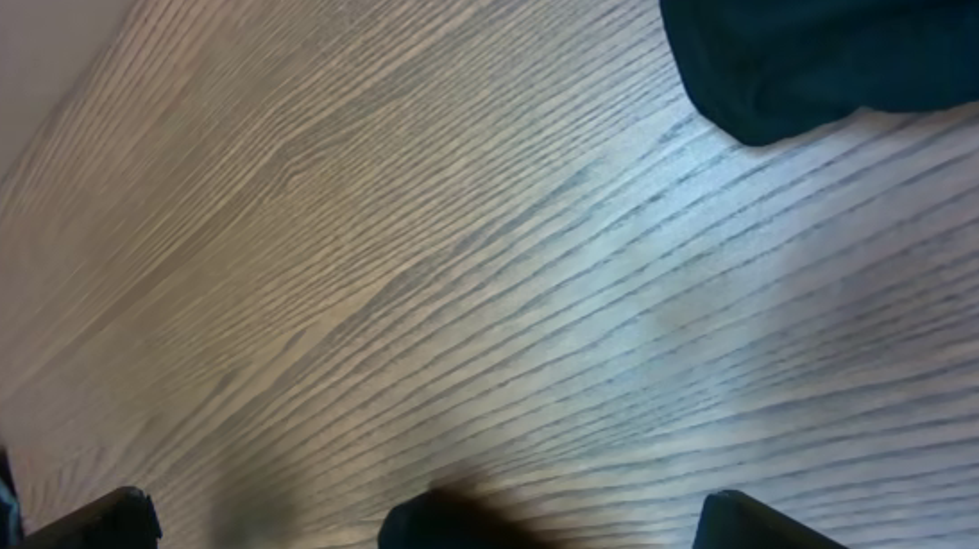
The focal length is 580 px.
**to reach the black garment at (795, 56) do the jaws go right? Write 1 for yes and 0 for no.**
1

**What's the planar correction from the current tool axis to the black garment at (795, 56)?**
You'd move 121 mm right and 68 mm up.

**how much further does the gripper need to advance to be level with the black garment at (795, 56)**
135 mm from the fingertips.

